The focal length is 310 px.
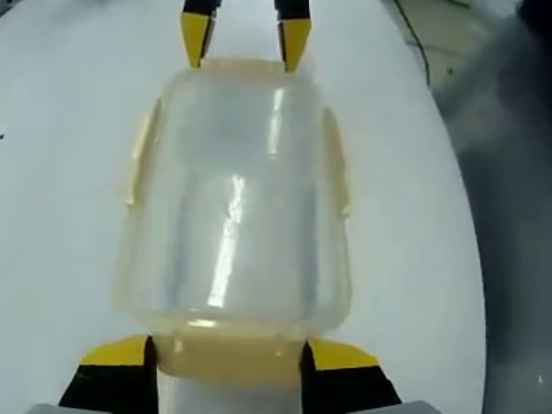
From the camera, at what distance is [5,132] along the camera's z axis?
29.1cm

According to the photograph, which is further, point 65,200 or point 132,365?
point 65,200

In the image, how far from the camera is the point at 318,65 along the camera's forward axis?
0.36 m

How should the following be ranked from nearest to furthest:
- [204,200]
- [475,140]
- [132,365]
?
[132,365], [204,200], [475,140]

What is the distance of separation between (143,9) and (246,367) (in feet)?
2.00

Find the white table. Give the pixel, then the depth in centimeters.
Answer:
[2,239], 21.9 centimeters

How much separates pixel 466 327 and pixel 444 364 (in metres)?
0.04

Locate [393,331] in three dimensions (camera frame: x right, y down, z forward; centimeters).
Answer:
(9.5, 9.6, 21.3)

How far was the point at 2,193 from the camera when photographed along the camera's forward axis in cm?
24.5

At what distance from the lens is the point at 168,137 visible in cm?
23.0

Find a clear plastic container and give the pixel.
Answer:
(239, 210)

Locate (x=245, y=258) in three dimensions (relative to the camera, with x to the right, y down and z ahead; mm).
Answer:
(-20, 33, 198)

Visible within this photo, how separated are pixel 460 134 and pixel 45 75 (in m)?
0.62

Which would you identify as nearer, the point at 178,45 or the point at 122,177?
the point at 122,177

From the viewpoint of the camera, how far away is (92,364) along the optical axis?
0.07 meters

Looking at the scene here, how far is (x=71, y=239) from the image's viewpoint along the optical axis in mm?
229

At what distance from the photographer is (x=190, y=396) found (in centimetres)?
18.0

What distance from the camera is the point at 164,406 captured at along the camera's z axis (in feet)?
0.57

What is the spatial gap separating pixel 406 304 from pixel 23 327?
328mm
